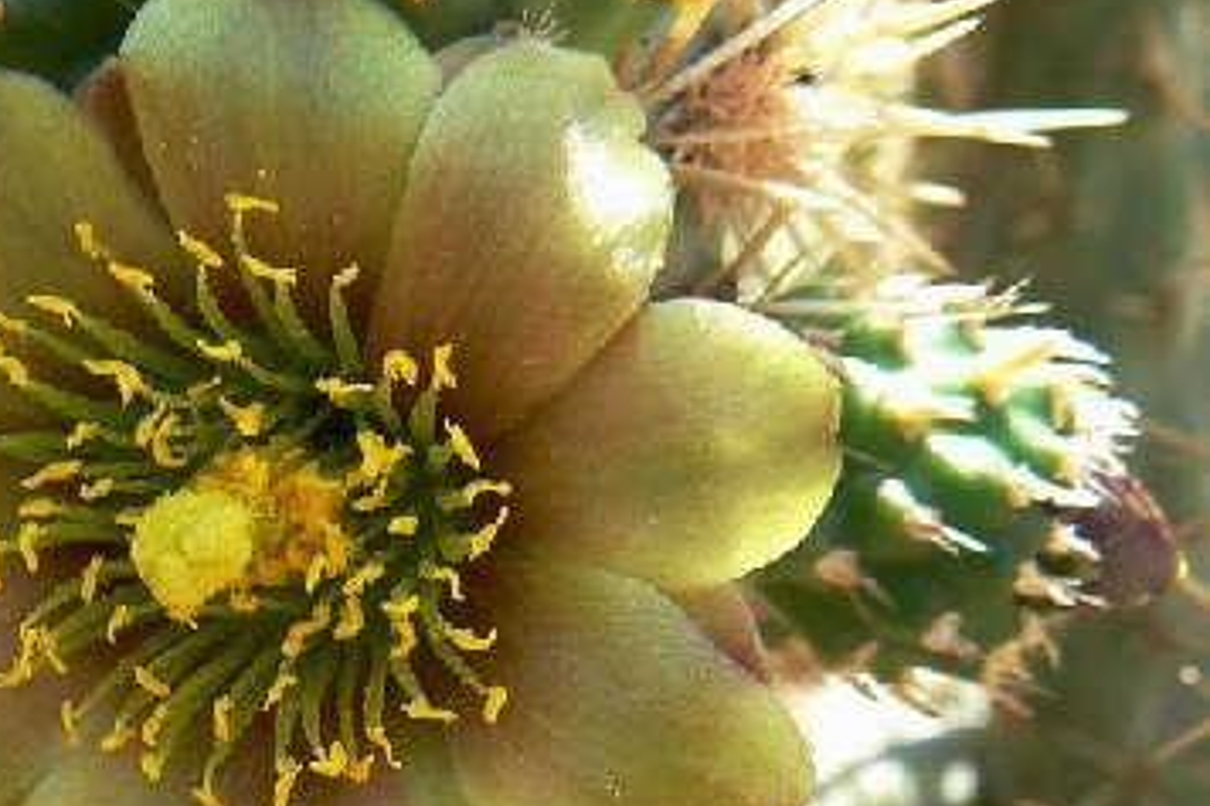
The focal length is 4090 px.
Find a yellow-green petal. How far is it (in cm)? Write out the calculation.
Location: (521, 229)
Opposite edges: (467, 426), (572, 52)
Size in pixels = √((572 − 467)² + (426 − 52)²) = 388 px
True size ≈ 1.6 cm
Distance from the camera = focal length × true size ÷ size in pixels = 4090 × 1.6 ÷ 388 = 16.9 cm
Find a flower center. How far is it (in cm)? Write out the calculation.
Location: (236, 518)
Opposite edges: (79, 232), (392, 763)
Size in pixels = √((392 − 79)² + (763 − 232)²) = 616 px
True size ≈ 2.6 cm
Distance from the camera = focal length × true size ÷ size in pixels = 4090 × 2.6 ÷ 616 = 17.3 cm
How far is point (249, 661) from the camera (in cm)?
17.2
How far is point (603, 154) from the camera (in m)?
0.16
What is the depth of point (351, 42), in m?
0.17
